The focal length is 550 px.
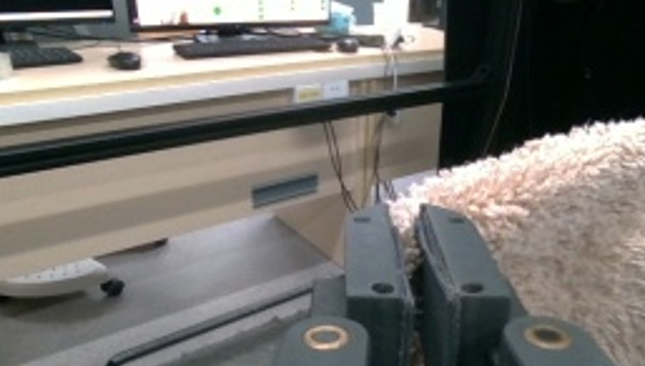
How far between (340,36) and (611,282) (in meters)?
1.60

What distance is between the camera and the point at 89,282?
1.67 m

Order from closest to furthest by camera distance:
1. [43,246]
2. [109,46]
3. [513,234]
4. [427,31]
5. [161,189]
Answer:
[513,234] → [43,246] → [161,189] → [109,46] → [427,31]

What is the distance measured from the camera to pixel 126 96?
1.20 metres

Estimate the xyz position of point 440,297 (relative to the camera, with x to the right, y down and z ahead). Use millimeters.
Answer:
(18, 18, 82)

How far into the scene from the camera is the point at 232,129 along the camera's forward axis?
1038 mm

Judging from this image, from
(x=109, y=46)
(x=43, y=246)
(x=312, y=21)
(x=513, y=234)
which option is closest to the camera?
(x=513, y=234)

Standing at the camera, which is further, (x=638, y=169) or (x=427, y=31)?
(x=427, y=31)

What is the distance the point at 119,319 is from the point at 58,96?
29.31 inches

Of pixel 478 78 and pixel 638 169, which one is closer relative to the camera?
pixel 638 169

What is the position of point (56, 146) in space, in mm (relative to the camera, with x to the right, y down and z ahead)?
(-418, -56, 885)

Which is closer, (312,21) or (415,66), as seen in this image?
(415,66)

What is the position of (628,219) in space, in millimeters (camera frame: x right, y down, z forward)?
(89, 10, 153)

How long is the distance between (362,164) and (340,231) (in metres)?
0.30

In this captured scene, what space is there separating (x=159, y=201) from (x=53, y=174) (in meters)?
0.25

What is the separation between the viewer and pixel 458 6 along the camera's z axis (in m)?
1.31

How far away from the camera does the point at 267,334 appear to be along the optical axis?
1544 mm

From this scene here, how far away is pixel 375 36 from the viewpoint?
1753mm

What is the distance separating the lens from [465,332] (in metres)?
0.08

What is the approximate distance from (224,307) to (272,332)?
0.20 meters

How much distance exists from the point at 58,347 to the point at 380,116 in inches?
43.70

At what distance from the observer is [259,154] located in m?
1.48

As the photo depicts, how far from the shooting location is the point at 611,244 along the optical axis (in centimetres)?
15.4
